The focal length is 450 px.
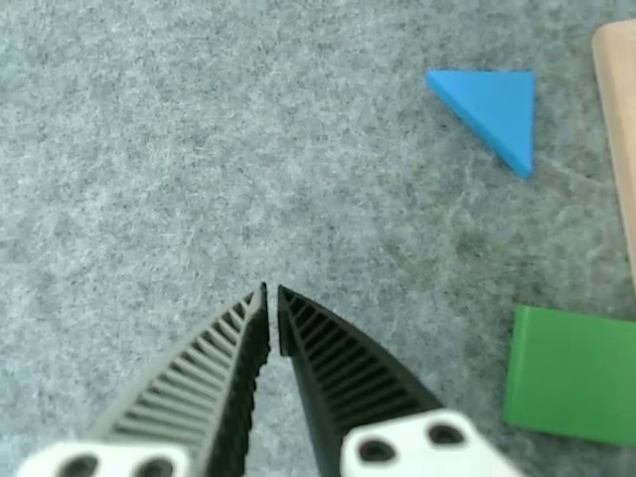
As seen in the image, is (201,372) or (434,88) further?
(434,88)

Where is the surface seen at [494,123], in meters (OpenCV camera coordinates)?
(0.057, -0.038, 0.145)

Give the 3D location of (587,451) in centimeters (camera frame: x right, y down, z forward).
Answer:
(8.1, 6.3, 13.4)

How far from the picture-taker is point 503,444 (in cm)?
13.8

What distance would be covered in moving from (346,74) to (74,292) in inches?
5.16

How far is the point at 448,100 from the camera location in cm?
15.2

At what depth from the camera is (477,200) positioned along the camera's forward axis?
152 mm

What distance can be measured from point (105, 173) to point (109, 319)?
0.186 ft

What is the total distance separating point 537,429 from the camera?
13.0 centimetres

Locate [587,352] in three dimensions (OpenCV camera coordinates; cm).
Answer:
(7.8, 3.2, 13.0)

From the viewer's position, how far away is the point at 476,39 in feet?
0.530

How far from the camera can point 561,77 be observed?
0.506 feet

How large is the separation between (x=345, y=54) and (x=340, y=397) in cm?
13.0

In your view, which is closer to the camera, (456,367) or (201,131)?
(456,367)

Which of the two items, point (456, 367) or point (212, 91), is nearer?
point (456, 367)

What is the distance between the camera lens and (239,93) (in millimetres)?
173

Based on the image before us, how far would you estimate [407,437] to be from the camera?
0.073 metres

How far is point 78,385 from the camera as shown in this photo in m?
0.163

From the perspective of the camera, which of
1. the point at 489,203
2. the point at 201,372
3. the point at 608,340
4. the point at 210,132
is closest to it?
the point at 201,372

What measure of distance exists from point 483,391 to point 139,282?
0.409ft

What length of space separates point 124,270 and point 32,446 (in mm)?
71

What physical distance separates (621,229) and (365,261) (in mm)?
82

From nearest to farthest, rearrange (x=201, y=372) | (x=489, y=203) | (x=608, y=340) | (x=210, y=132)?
(x=201, y=372) → (x=608, y=340) → (x=489, y=203) → (x=210, y=132)
